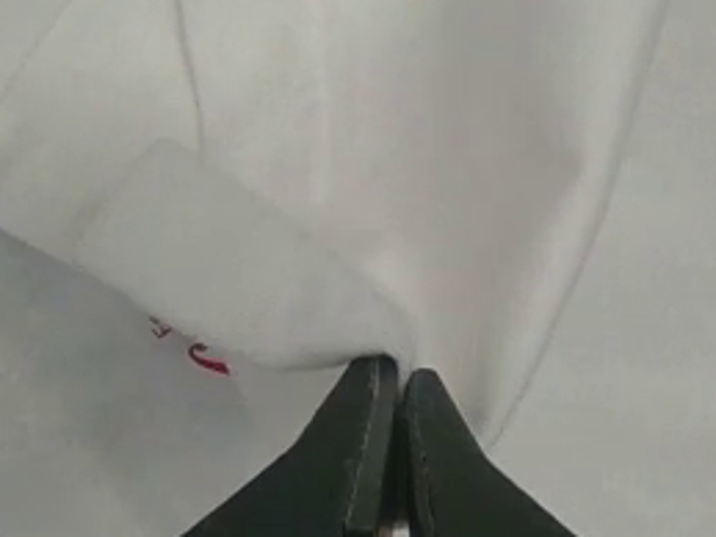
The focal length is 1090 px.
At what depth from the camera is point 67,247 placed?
0.704ft

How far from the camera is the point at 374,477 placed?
10.3 cm

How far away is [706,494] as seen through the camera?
0.240 meters

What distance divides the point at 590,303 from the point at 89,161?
0.105m

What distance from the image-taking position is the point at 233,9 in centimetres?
20.5

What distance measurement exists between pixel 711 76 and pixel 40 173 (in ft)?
0.441

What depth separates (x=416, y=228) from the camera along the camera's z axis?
217 mm

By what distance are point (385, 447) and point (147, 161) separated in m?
0.112

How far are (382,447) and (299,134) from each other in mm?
109

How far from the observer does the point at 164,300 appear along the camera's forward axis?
205 millimetres

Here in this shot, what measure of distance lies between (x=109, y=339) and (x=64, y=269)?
1.7 centimetres

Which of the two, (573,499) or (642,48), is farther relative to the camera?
(573,499)

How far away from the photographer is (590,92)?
0.687 ft

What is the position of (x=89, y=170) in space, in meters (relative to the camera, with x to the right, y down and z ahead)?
(-0.051, -0.019, 0.210)

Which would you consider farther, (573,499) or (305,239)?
(573,499)

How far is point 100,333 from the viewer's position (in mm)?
224

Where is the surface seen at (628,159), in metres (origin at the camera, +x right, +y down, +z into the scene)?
(0.056, -0.022, 0.220)

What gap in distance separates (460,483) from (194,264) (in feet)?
0.373

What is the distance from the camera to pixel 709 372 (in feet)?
0.763

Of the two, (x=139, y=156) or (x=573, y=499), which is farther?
(x=573, y=499)

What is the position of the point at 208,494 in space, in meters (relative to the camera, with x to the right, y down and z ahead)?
(-0.032, 0.048, 0.233)
